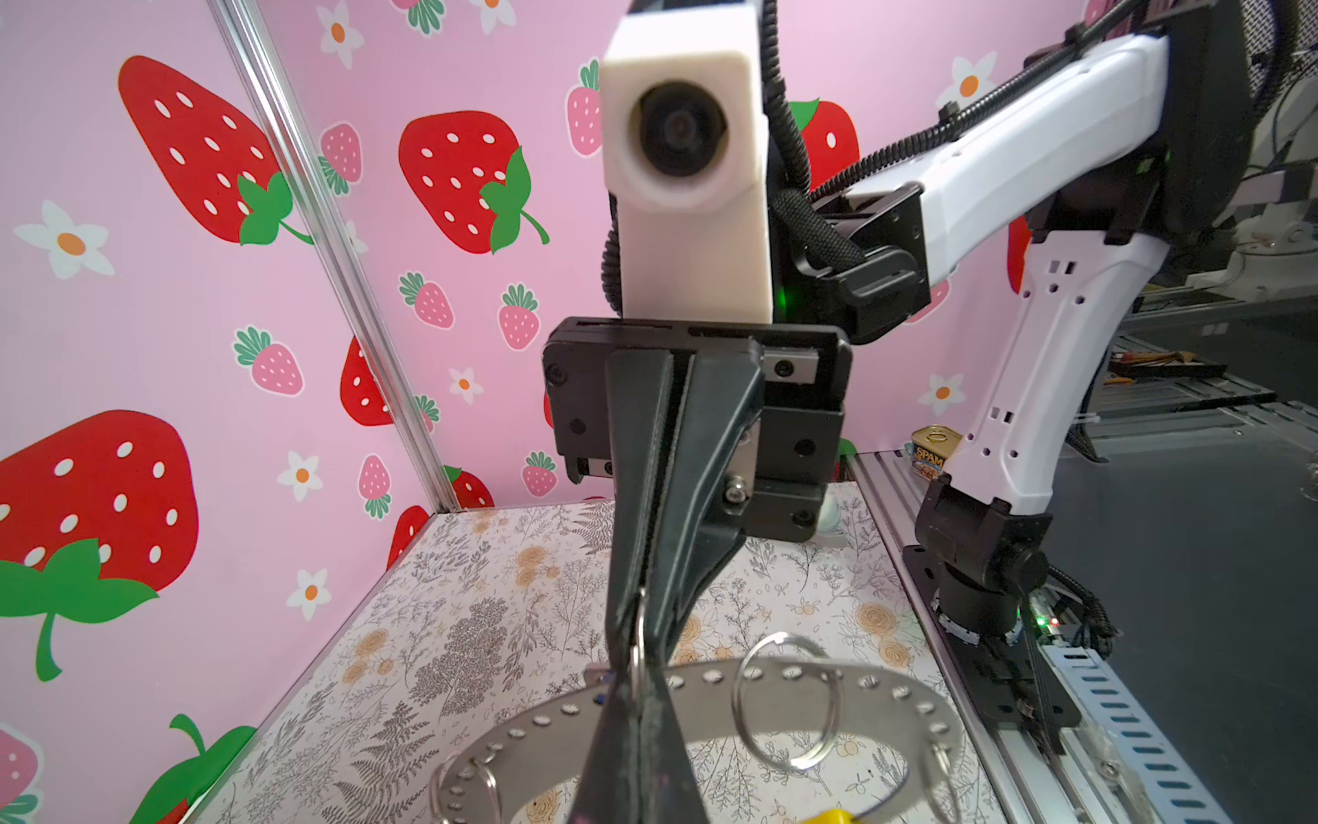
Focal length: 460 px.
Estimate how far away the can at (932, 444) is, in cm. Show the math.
Real size ≈ 6.8 cm
Endpoints: (916, 469), (944, 426)
Size in the image = √((944 − 916)² + (469 − 426)²) = 51 px
Depth = focal length × real size / size in the image = 460 × 6.8 / 51 = 61.3 cm
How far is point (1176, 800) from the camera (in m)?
0.319
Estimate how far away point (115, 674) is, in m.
0.430
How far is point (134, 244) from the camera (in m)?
0.478
